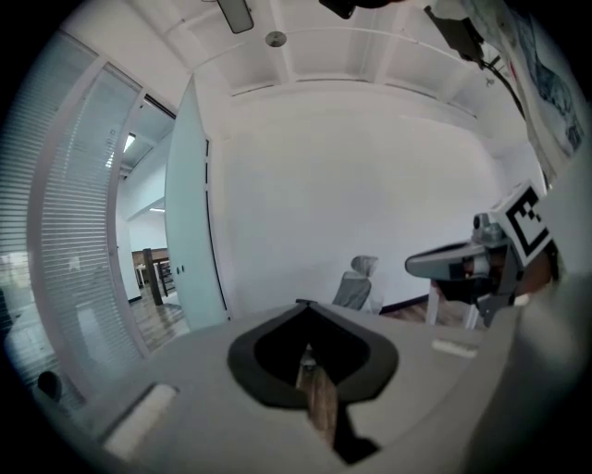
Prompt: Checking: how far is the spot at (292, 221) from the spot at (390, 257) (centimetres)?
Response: 107.8

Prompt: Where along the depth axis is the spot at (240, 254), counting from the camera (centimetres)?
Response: 140.8

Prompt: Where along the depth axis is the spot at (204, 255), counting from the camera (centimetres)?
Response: 108.3

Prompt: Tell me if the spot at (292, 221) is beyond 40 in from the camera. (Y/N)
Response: Y.

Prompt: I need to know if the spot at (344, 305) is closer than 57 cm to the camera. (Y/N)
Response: N.

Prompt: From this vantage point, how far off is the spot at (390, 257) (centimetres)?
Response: 128.7

